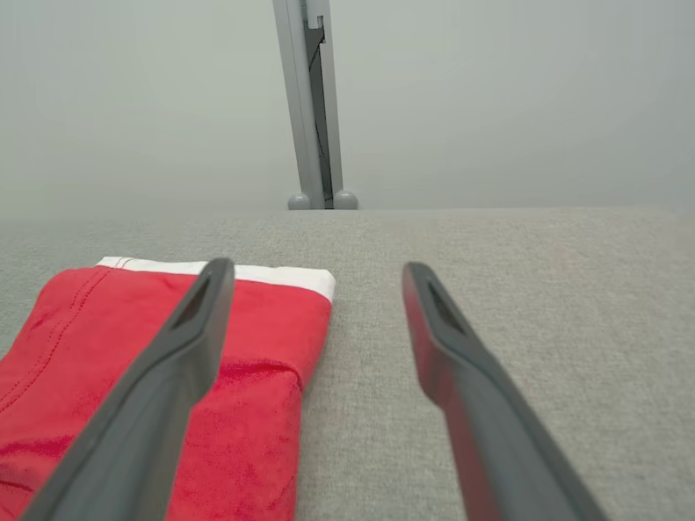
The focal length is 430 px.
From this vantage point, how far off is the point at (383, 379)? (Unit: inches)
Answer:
roughly 8.7 in
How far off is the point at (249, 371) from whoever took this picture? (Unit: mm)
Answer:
roughly 190 mm
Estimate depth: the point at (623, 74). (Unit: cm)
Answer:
roughly 56.3 cm
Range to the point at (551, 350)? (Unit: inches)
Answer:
roughly 9.1 in
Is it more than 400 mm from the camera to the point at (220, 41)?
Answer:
yes
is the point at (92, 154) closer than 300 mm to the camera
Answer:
no
